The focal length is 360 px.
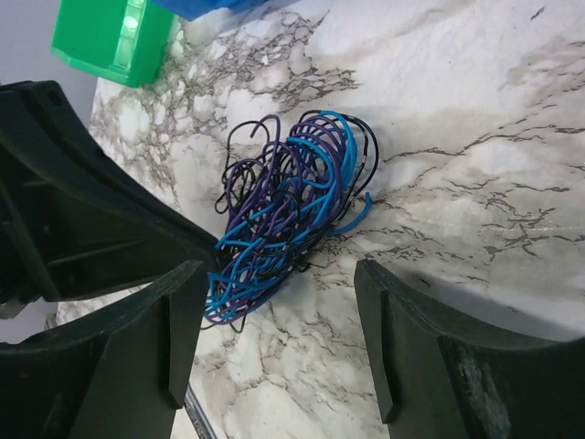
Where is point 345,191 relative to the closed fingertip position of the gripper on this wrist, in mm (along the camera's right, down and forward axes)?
(31, -34, 24)

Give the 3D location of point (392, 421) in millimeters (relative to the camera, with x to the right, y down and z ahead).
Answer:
(27, 55, 99)

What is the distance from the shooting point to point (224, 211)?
0.27m

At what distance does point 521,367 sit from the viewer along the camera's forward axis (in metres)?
0.04

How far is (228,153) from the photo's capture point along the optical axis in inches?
10.60

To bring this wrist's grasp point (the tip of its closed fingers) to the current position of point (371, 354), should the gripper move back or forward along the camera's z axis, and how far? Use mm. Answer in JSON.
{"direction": "back", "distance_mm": 25}

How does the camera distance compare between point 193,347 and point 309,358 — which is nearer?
point 193,347

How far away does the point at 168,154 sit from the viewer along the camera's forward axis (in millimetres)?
347

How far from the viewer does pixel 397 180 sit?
0.16 metres

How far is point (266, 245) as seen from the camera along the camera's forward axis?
6.98 inches

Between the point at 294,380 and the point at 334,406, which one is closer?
the point at 334,406

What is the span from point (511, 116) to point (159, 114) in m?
0.34

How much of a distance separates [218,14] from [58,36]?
27.5 centimetres

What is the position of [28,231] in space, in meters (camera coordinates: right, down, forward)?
(-0.119, 0.005, 0.159)

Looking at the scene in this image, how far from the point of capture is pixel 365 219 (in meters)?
0.17

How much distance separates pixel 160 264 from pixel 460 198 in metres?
0.15

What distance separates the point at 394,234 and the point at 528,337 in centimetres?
9.3

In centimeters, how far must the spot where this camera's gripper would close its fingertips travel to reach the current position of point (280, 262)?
3.4

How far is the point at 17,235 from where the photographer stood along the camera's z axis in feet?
0.53

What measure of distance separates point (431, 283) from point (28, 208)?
7.03 inches

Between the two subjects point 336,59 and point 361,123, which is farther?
point 336,59

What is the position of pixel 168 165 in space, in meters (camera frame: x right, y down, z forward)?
(-0.121, -0.053, 0.344)

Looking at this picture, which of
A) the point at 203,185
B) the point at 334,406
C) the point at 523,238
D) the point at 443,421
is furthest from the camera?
the point at 203,185

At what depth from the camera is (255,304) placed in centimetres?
19.5

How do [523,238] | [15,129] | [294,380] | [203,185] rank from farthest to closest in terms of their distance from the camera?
[203,185]
[294,380]
[15,129]
[523,238]

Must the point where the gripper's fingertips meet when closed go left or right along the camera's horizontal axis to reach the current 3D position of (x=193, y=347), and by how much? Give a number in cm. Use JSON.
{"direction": "left", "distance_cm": 3.0}

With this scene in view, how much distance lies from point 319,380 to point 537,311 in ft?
0.35
